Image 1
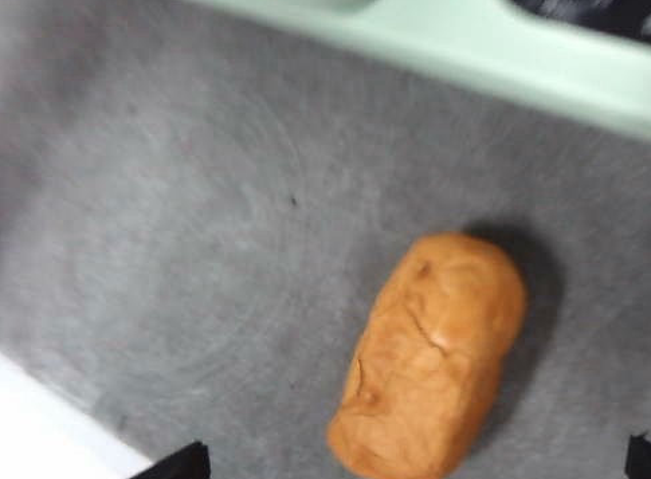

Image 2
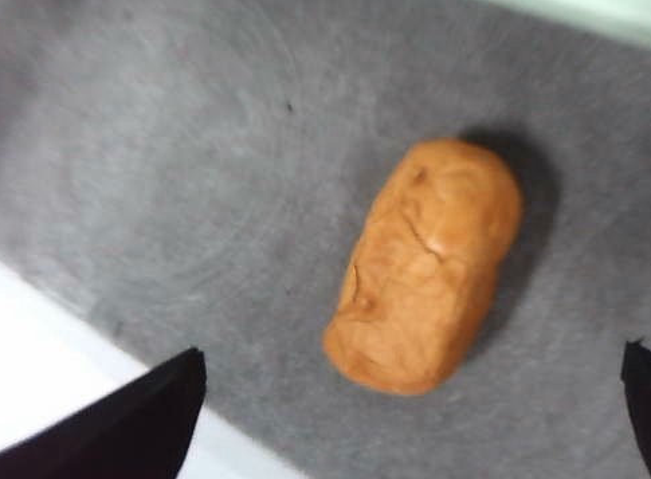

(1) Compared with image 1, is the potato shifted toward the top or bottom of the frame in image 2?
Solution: top
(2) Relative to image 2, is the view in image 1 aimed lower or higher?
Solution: higher
